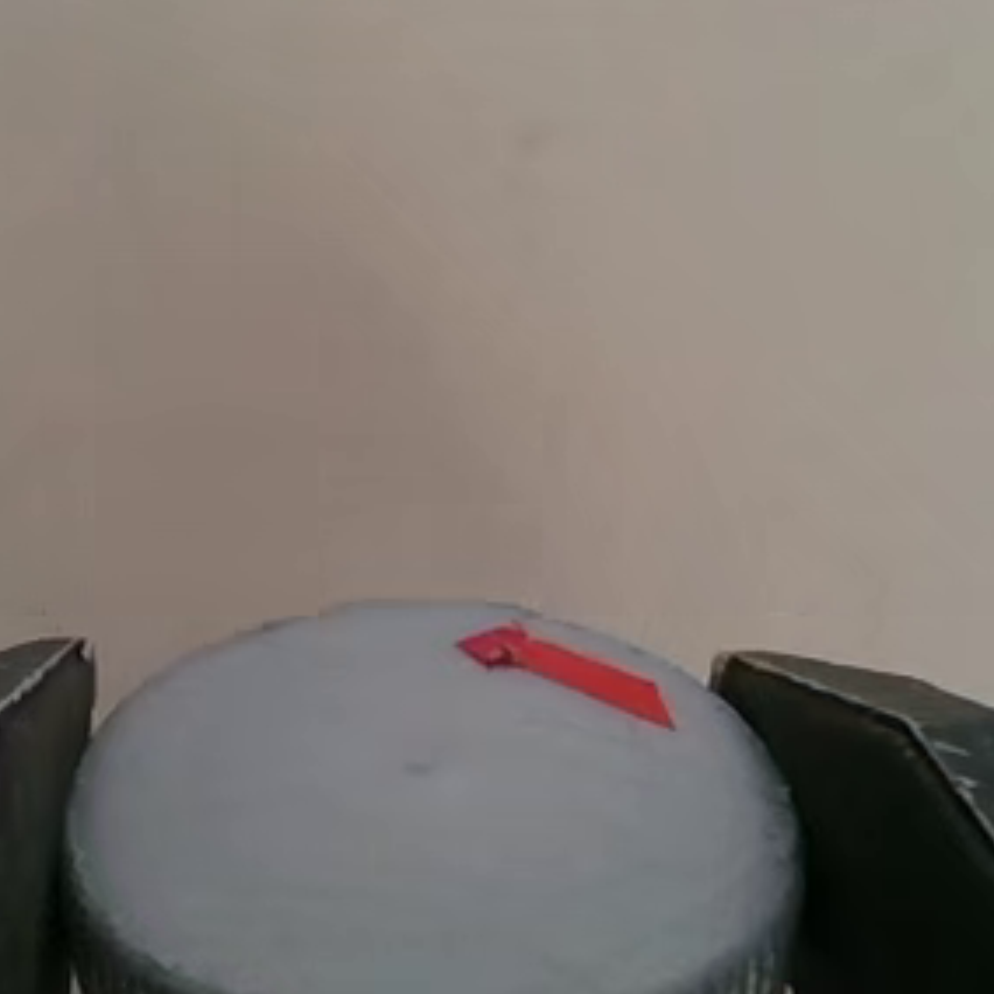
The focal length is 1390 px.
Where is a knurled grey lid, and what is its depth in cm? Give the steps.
Location: (432, 880)
Opposite edges: (71, 887), (799, 887)
Apparent size = 799 - 71 = 728 px
Physical size ≈ 4.2 cm
Depth = focal length · physical size / apparent size = 1390 · 4.2 / 728 = 8.0 cm
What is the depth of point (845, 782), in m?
0.081
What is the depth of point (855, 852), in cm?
7.9
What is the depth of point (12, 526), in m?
0.138
